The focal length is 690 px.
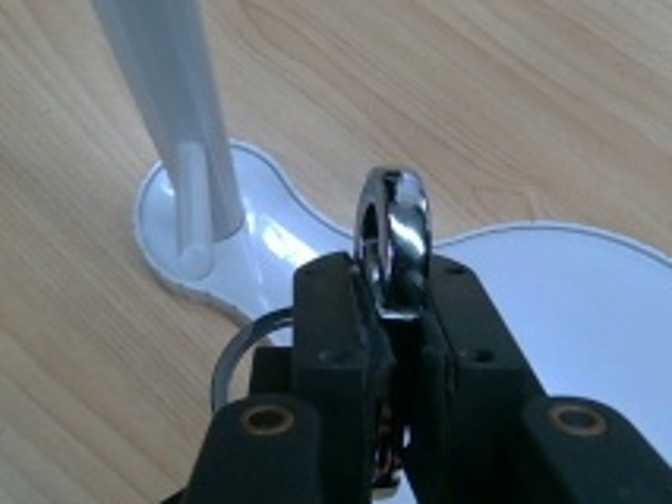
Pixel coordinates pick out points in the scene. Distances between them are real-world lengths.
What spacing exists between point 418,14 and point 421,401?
231 millimetres

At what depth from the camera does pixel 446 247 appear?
0.800 ft

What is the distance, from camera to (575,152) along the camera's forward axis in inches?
10.69

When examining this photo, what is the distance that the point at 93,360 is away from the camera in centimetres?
24.0

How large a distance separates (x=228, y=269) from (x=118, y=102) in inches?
3.43

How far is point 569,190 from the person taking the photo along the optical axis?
266mm

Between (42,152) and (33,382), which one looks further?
(42,152)

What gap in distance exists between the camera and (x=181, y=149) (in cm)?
17.3

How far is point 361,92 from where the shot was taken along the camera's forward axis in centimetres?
27.6

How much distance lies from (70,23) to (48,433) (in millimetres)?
164

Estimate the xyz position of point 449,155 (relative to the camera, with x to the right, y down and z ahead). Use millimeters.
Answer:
(44, -37, 269)

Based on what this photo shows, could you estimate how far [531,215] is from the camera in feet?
0.861

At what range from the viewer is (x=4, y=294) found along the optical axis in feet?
0.805

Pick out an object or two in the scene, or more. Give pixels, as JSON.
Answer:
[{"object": "small metal ring", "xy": [395, 237]}]

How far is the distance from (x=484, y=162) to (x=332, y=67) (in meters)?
0.072

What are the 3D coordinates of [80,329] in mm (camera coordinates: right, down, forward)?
(-92, 28, 243)

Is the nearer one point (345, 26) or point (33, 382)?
point (33, 382)

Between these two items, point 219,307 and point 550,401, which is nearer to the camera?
point 550,401
